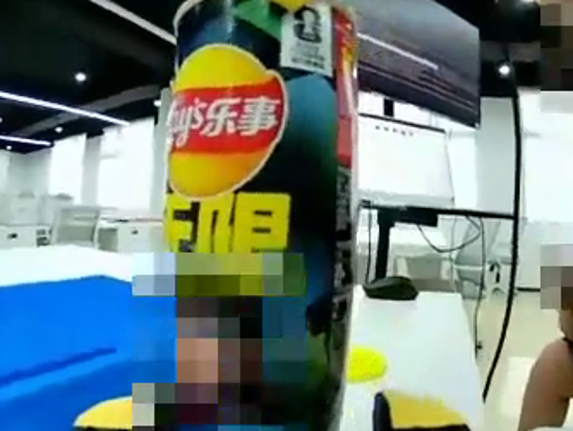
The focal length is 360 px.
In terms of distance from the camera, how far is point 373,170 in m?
0.894

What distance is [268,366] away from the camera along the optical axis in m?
0.077

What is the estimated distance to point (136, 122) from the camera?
5.143 meters

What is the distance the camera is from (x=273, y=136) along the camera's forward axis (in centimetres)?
8.0

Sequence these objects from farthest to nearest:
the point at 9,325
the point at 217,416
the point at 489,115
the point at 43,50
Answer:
1. the point at 489,115
2. the point at 43,50
3. the point at 9,325
4. the point at 217,416

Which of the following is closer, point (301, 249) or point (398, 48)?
point (301, 249)

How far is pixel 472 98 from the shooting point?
0.997 m

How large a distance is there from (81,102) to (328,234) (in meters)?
5.951

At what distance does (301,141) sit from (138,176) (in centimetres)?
547.4

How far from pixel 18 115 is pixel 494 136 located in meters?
7.187

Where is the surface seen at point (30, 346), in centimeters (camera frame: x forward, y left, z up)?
(21.2, 19.5, -9.9)

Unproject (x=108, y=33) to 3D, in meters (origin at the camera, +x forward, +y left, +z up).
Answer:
(3.173, 1.872, 1.964)

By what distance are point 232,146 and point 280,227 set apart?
0.068 feet

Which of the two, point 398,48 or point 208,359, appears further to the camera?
point 398,48

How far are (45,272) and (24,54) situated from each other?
4.150 m

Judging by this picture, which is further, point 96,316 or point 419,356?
point 419,356

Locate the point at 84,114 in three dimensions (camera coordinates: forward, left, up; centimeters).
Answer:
(486.6, 313.2, 160.8)

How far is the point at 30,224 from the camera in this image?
207.2cm

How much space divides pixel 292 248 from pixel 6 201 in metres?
2.604

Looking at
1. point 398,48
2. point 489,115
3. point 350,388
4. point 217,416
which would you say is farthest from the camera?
point 489,115

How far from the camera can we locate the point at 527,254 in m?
3.554

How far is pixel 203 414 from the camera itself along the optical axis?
74 millimetres

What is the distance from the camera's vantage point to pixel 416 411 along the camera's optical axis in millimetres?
88
